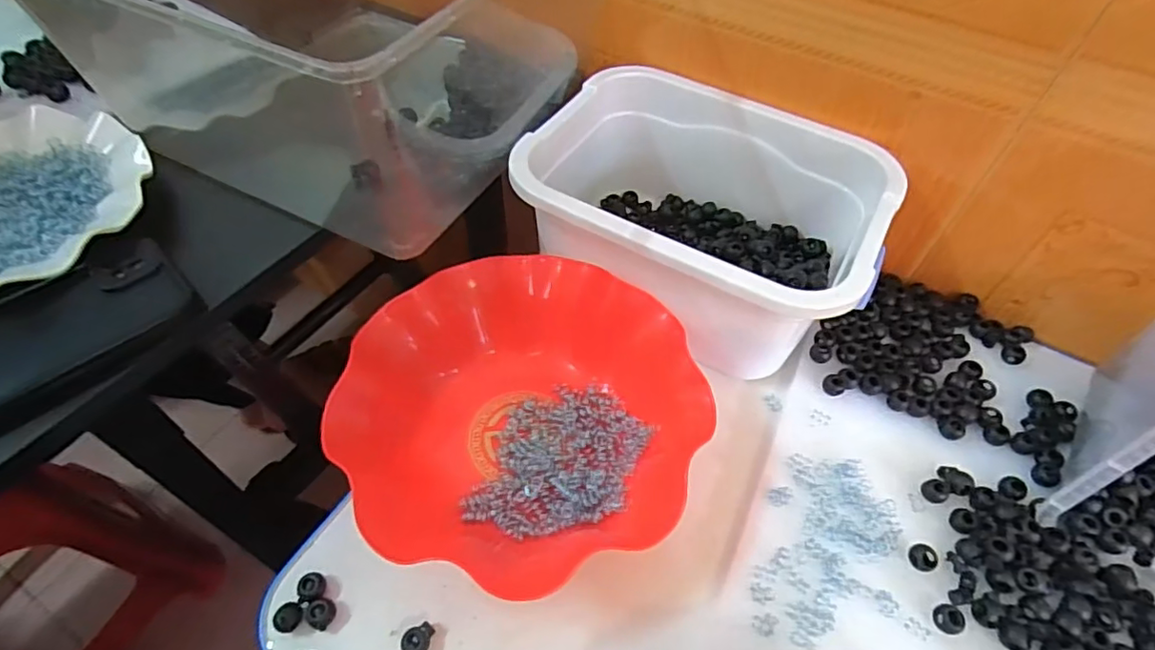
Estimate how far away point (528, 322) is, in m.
0.36
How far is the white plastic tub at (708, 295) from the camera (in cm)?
45.2
